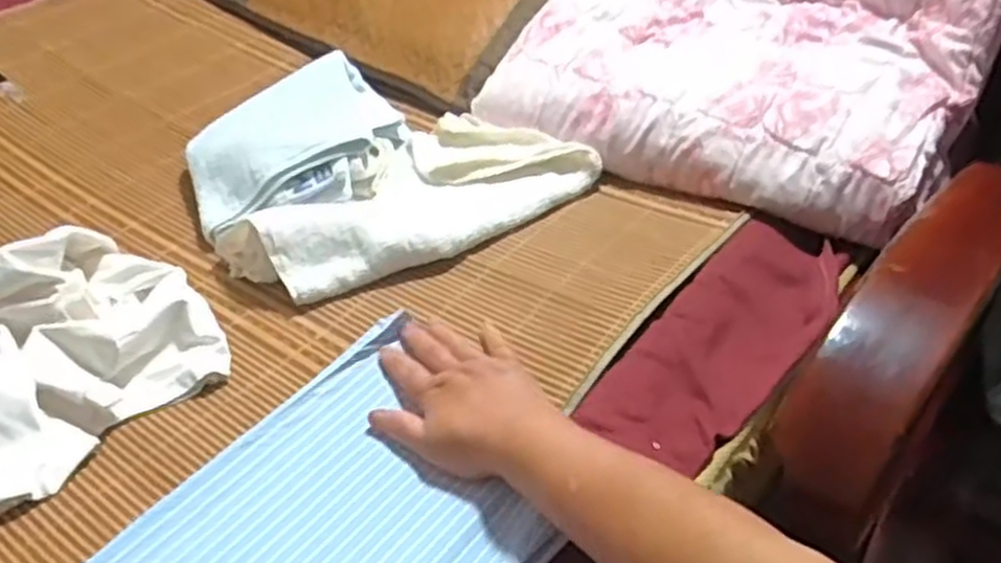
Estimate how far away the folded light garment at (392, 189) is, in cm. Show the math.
Edges: (228, 272), (592, 149)
Physical size ≈ 37.3 cm
Size in pixels = √((592 − 228)² + (272 − 149)²) = 384 px
Focal length ≈ 840 px
Depth = focal length × physical size ÷ size in pixels = 840 × 37.3 ÷ 384 = 81.6 cm
